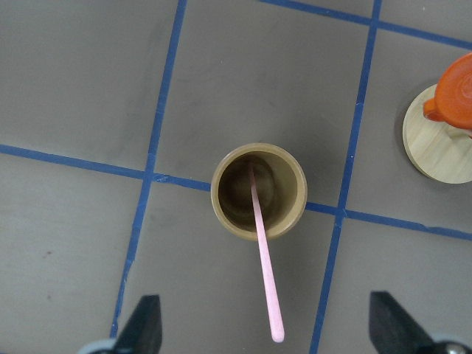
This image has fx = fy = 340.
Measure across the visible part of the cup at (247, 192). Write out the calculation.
Physical size ≈ 8.1 cm
Edge pixels: (211, 197), (306, 185)
Apparent size = sqrt((306 - 211)^2 + (197 - 185)^2) = 96 px
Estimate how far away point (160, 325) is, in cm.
14.7
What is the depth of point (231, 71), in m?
0.413
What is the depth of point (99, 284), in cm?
40.1
